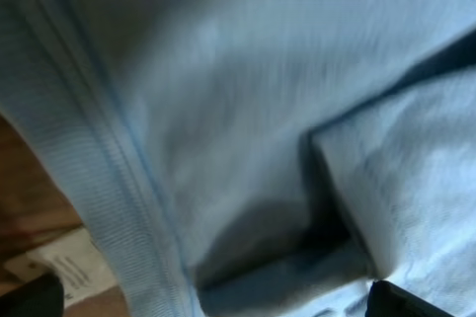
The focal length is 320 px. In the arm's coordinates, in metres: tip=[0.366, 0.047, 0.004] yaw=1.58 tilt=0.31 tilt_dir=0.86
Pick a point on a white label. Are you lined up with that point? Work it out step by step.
White label: pixel (61, 265)
Where the gripper would land: (205, 263)
Error right in the picture ≈ -0.042 m
Error up in the picture ≈ 0.008 m
Picture right, in the arm's axes = (cos(yaw), sin(yaw)) = (cos(1.58), sin(1.58)) = (-0.009, 1.000)
Picture up, in the arm's axes = (-sin(yaw), cos(yaw)) = (-1.000, -0.009)
Move = error right × picture right + error up × picture up = -0.042 × (-0.009, 1.000) + 0.008 × (-1.000, -0.009) = (-0.008, -0.042) m
New position = tip + move = (0.366, 0.047) + (-0.008, -0.042) = (0.358, 0.005) m
Distance to move = √((-0.008)² + (-0.042)²) = 0.043 m
Lined up (within 0.02 m)? 0.043 ≥ 0.02, so no
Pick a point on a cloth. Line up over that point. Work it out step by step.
Cloth: pixel (225, 148)
Where the gripper would land: (205, 263)
Error right in the picture ≈ 0.005 m
Error up in the picture ≈ 0.043 m
Picture right, in the arm's axes = (cos(yaw), sin(yaw)) = (cos(1.58), sin(1.58)) = (-0.009, 1.000)
Picture up, in the arm's axes = (-sin(yaw), cos(yaw)) = (-1.000, -0.009)
Move = error right × picture right + error up × picture up = 0.005 × (-0.009, 1.000) + 0.043 × (-1.000, -0.009) = (-0.043, 0.005) m
New position = tip + move = (0.366, 0.047) + (-0.043, 0.005) = (0.323, 0.052) m
Distance to move = √((-0.043)² + 0.005²) = 0.043 m
Lined up to begin with (within 0.02 m)? 0.043 ≥ 0.02, so no
